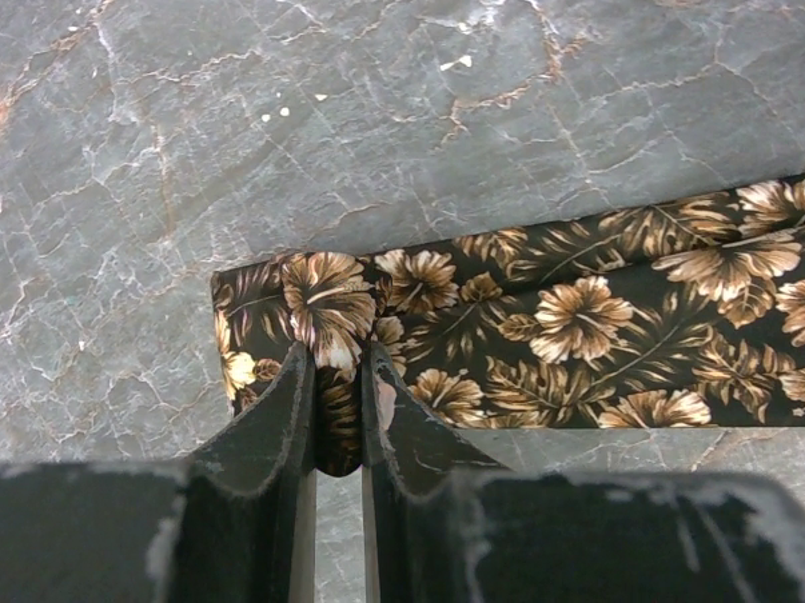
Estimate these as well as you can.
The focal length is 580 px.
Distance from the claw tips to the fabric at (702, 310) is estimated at 0.091m.
